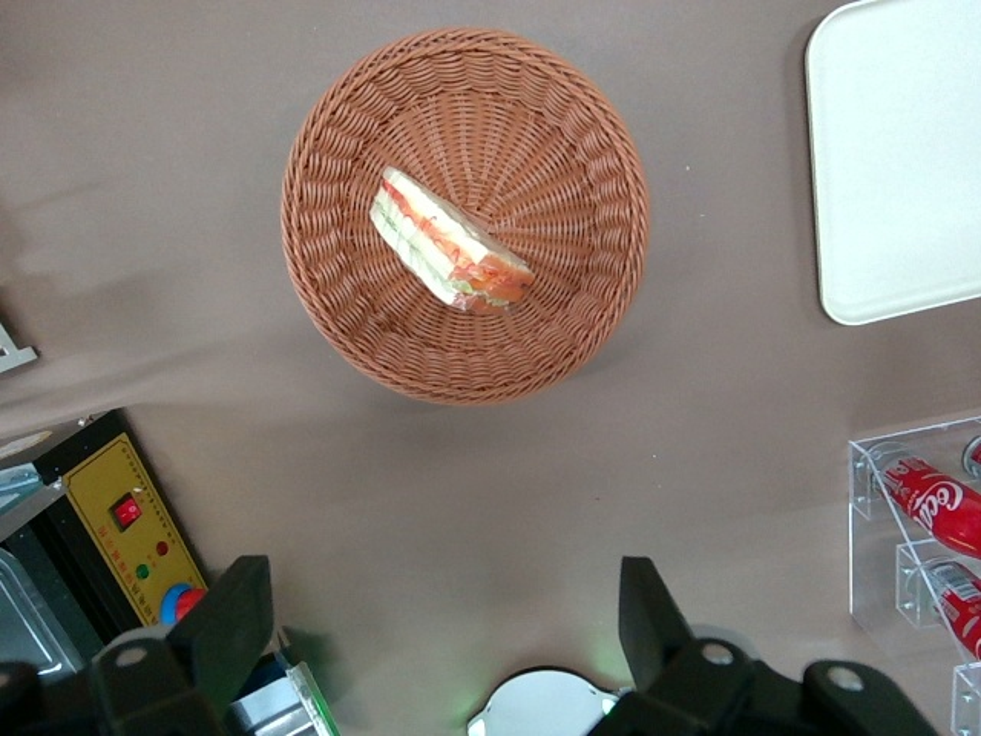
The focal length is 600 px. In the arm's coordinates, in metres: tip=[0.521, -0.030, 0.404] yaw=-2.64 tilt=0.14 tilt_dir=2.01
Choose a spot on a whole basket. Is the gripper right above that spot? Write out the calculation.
Whole basket: at (475, 111)
Spot straight below the gripper: (480, 313)
Gap right in the picture ~ -0.002 m
Gap up in the picture ~ 0.160 m
Picture right, in the arm's axes = (cos(yaw), sin(yaw)) = (cos(-2.64), sin(-2.64)) = (-0.877, -0.481)
Picture up, in the arm's axes = (-sin(yaw), cos(yaw)) = (0.481, -0.877)
Move = gap right * picture right + gap up * picture up = -0.002 * (-0.877, -0.481) + 0.160 * (0.481, -0.877) = (0.079, -0.139) m
Target = tip + move = (0.521, -0.030) + (0.079, -0.139) = (0.600, -0.169) m
Length of the move = sqrt(0.079**2 + (-0.139)**2) = 0.160 m
Lined up (within 0.02 m)? 0.160 >= 0.02, so no
